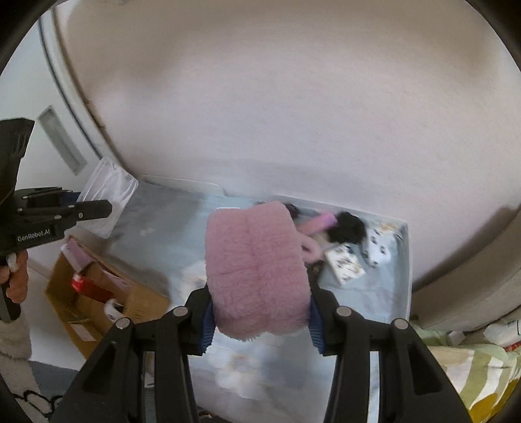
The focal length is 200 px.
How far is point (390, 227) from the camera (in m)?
0.30
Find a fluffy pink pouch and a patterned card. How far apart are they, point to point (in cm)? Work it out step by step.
Fluffy pink pouch: pixel (257, 270), depth ≈ 9.8 cm
Patterned card: pixel (345, 268), depth ≈ 28.7 cm
Offset across the image ≈ 14.4 cm
Depth offset = 28.7 − 9.8 = 18.9 cm
Total distance = √(offset across the image² + depth offset²) = √(14.4² + 18.9²) = 23.8 cm
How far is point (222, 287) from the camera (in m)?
0.09
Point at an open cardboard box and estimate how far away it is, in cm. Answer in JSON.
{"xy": [98, 299], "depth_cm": 29.0}
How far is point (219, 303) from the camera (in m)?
0.09
